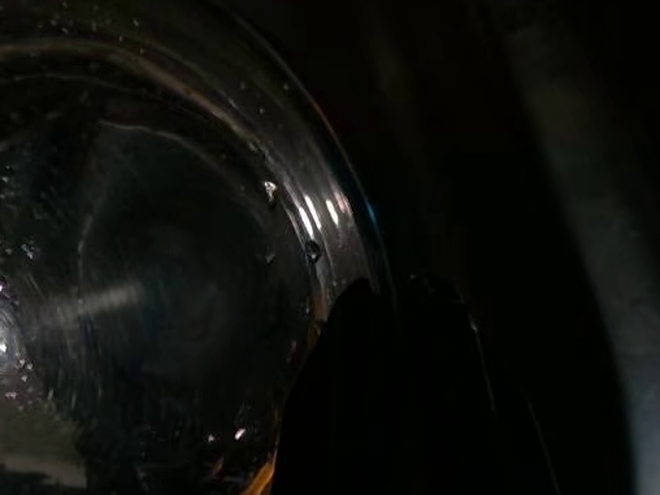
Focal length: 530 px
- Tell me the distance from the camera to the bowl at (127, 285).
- around 13.9 cm
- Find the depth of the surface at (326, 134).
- around 11.0 cm
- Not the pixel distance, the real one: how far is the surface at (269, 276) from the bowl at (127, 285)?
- around 3.9 cm
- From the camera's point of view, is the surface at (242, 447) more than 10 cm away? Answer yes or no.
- yes
